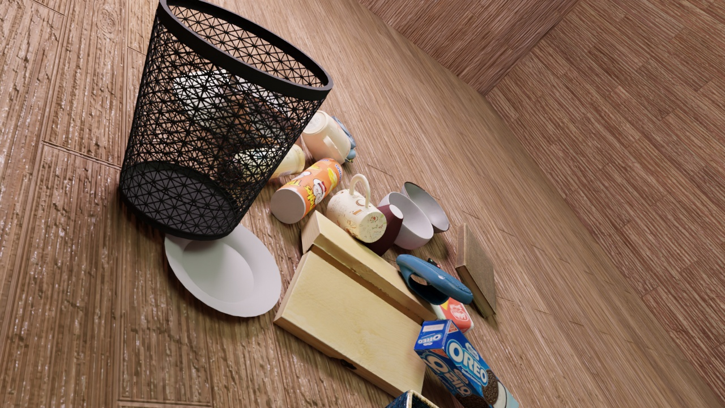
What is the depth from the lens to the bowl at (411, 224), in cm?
111.0
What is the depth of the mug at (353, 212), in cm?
93.3
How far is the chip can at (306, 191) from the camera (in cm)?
95.3
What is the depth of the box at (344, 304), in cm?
82.0
